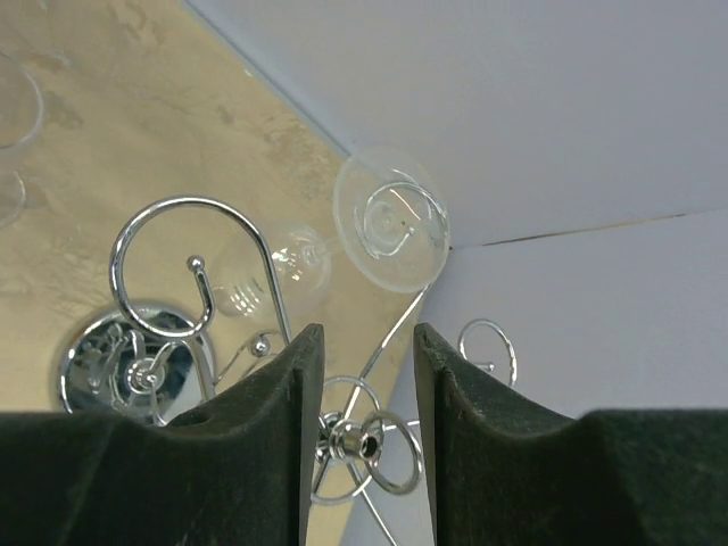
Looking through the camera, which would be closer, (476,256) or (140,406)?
(140,406)

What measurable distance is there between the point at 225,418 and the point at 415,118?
21.44 inches

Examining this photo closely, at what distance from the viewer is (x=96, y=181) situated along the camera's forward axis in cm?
42.5

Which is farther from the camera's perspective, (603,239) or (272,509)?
(603,239)

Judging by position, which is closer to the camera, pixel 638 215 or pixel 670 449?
pixel 670 449

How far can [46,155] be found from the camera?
400 mm

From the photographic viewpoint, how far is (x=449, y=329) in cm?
71.5

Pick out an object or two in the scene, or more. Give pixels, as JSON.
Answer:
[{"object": "wine glass", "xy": [391, 222]}]

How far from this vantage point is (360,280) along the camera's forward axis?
0.643 m

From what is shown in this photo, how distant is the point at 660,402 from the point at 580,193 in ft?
0.888

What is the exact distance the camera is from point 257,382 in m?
0.093

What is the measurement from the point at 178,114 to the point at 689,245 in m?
0.609

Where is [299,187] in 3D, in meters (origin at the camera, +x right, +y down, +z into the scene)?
(-0.094, -0.120, 0.584)

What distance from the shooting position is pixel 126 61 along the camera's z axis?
0.451m

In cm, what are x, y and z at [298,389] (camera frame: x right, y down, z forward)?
(-1.5, 2.3, 9.4)

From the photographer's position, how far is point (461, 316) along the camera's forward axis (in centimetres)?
71.3

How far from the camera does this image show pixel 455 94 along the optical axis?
51.1 cm

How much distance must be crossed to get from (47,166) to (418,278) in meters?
0.379
